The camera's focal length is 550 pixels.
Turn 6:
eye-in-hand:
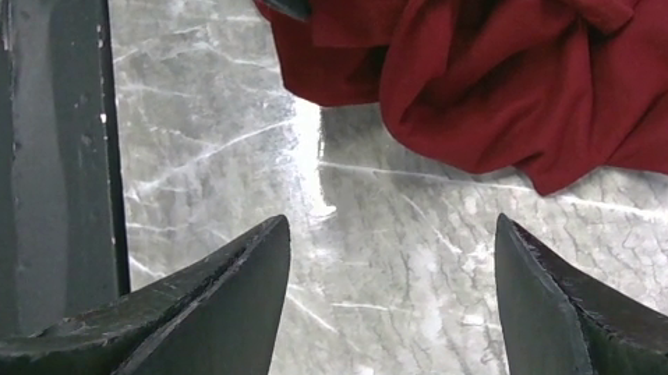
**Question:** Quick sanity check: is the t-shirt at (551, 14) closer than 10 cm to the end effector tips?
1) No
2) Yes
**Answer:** 1

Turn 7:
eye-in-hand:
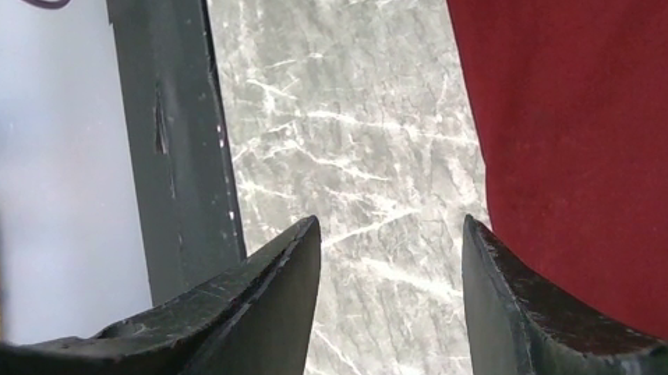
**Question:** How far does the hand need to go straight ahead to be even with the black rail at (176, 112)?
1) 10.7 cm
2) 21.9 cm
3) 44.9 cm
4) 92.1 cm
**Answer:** 2

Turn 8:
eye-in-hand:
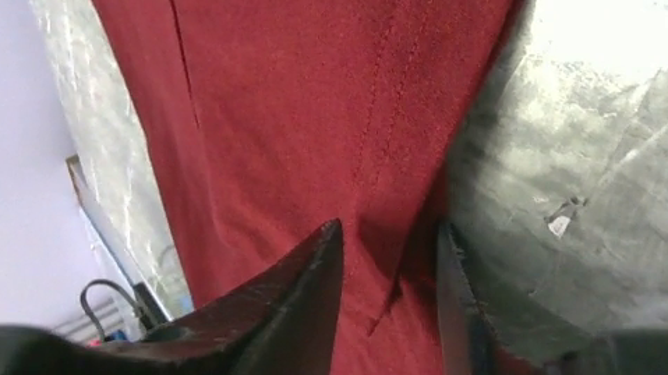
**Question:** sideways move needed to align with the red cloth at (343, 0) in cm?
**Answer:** 1.1 cm left.

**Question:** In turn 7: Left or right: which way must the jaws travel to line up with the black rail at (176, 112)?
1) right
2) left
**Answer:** 2

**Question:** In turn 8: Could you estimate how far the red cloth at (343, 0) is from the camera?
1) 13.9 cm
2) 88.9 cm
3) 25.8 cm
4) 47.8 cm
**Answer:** 1

